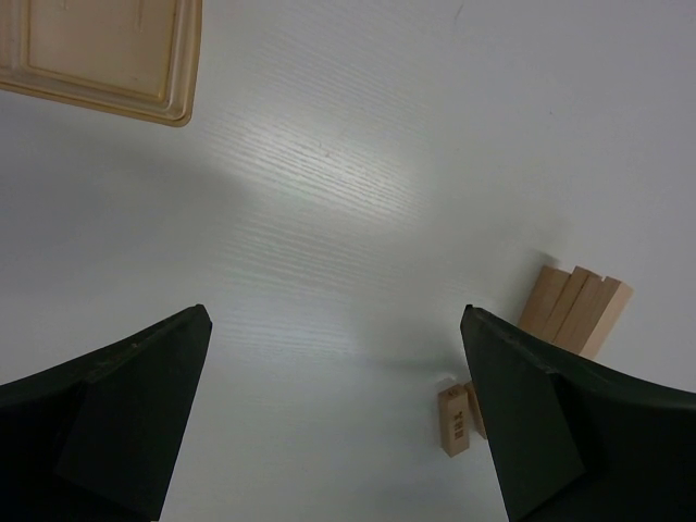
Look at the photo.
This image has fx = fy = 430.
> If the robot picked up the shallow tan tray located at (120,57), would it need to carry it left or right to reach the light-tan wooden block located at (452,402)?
Right
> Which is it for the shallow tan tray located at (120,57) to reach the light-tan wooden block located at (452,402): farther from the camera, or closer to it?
Farther
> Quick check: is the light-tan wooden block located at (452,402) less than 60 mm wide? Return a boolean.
True
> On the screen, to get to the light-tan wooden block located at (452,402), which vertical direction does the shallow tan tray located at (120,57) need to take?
Down
